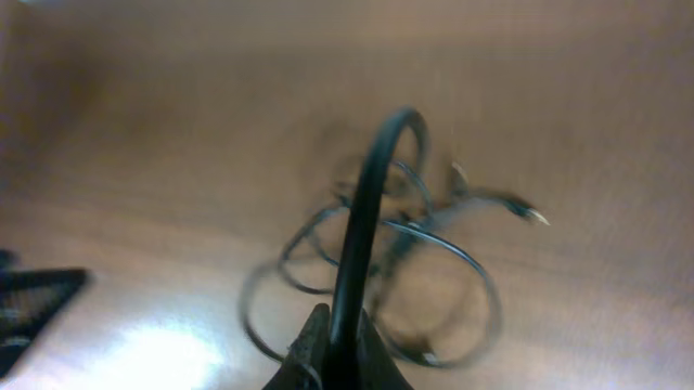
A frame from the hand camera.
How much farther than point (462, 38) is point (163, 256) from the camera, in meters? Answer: 0.100 m
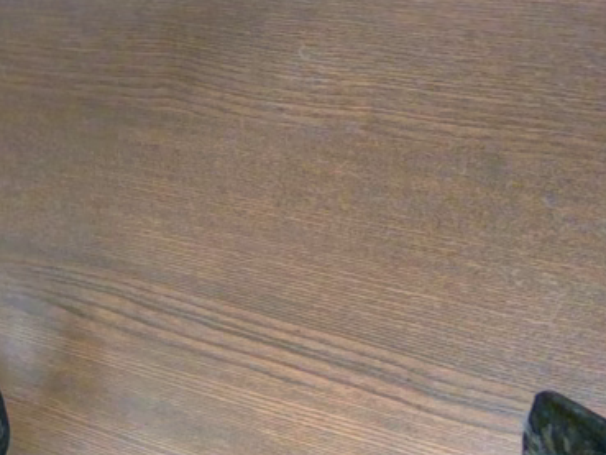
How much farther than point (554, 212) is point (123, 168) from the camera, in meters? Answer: 0.057 m
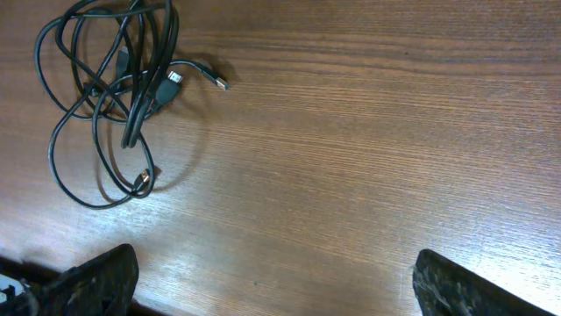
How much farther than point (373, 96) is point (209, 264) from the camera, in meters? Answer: 0.080 m
